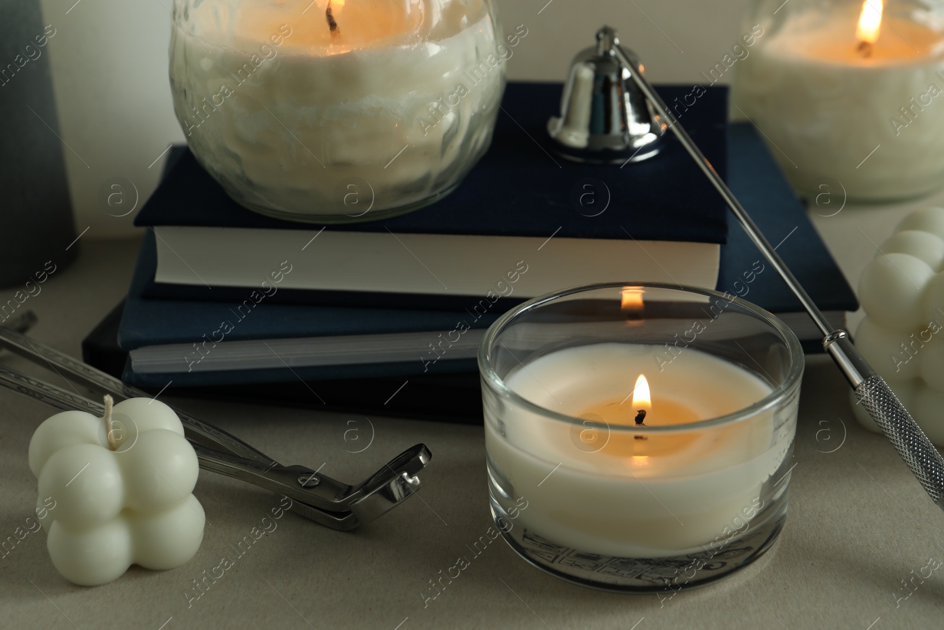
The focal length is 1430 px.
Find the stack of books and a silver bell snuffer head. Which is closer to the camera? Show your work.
Stack of books: pixel (443, 264), depth ≈ 41.4 cm
Silver bell snuffer head: pixel (605, 108), depth ≈ 46.2 cm
Depths: 41.4 < 46.2
Closer: stack of books
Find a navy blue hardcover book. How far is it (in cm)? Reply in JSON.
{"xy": [328, 322], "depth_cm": 41.0}
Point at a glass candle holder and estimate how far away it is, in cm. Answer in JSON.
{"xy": [640, 431], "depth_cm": 32.3}
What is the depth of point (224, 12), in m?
0.396
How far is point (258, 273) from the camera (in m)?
0.422
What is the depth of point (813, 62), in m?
0.501
